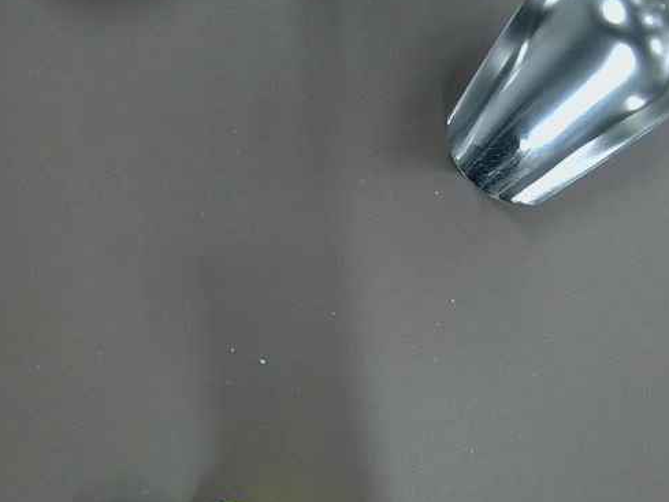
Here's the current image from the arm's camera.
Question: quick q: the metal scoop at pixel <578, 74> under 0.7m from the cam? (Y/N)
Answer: Y

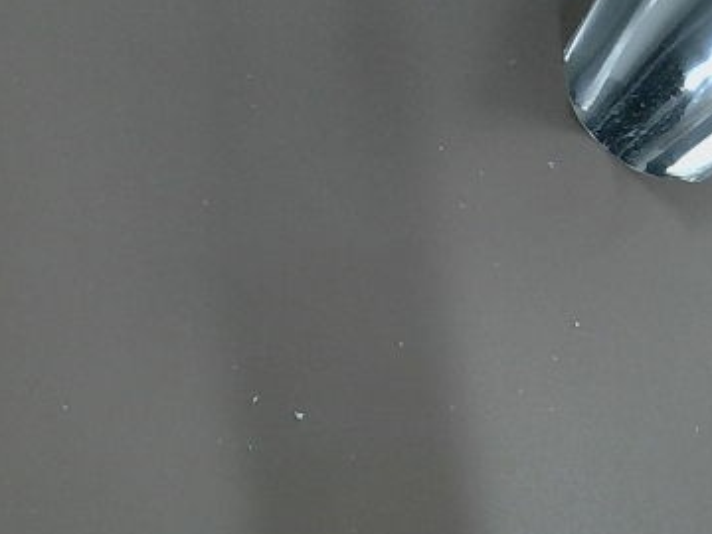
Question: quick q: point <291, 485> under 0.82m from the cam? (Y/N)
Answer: Y

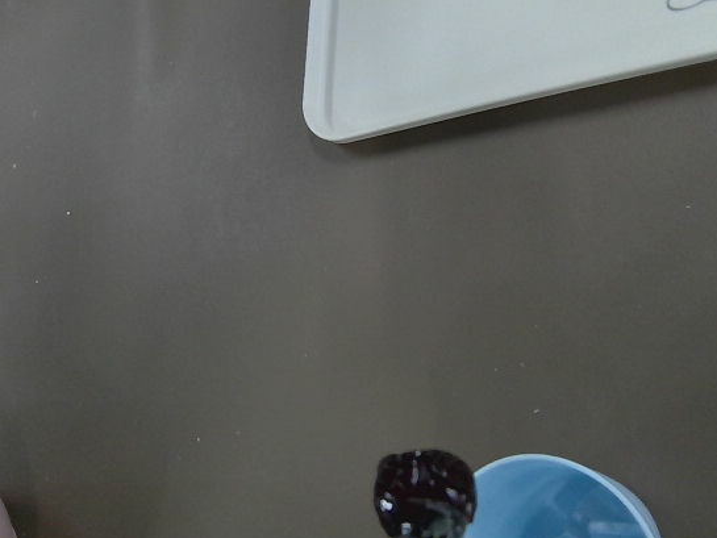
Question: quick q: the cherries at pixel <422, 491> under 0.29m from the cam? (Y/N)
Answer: Y

